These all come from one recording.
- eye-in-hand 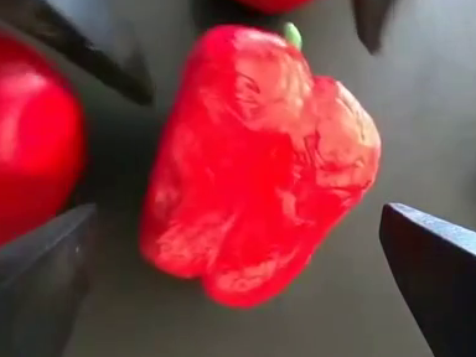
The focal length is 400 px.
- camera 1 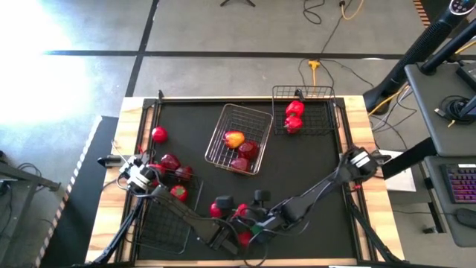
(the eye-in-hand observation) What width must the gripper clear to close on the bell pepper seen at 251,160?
6.3 centimeters

